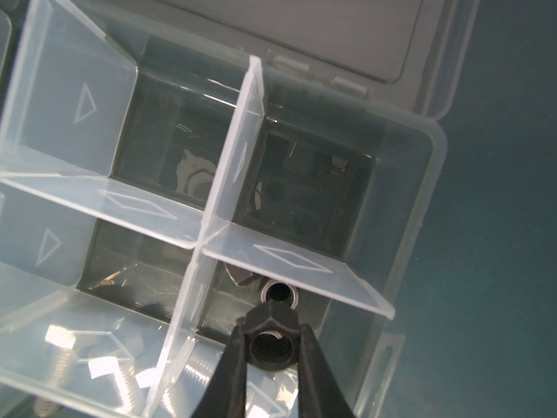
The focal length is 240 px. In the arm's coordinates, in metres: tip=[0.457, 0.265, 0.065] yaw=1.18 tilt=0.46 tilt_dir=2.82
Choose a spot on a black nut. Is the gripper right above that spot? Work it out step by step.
Black nut: at (271, 328)
Where the gripper would land: (267, 338)
Gap right in the picture ≈ 0.002 m
Gap up in the picture ≈ 0.008 m
Picture right, in the arm's axes = (cos(yaw), sin(yaw)) = (cos(1.18), sin(1.18)) = (0.381, 0.925)
Picture up, in the arm's axes = (-sin(yaw), cos(yaw)) = (-0.925, 0.381)
Move = gap right × picture right + gap up × picture up = 0.002 × (0.381, 0.925) + 0.008 × (-0.925, 0.381) = (-0.007, 0.005) m
Target = tip + move = (0.457, 0.265) + (-0.007, 0.005) = (0.450, 0.270) m
Length of the move = √((-0.007)² + 0.005²) = 0.009 m
Lined up (within 0.02 m)? 0.009 < 0.02, so yes
